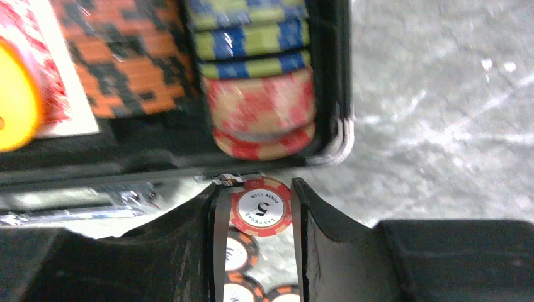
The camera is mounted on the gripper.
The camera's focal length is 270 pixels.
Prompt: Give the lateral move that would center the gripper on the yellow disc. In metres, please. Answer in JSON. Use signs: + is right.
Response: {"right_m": -0.088}

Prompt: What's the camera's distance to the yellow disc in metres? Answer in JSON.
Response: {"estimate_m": 0.101}

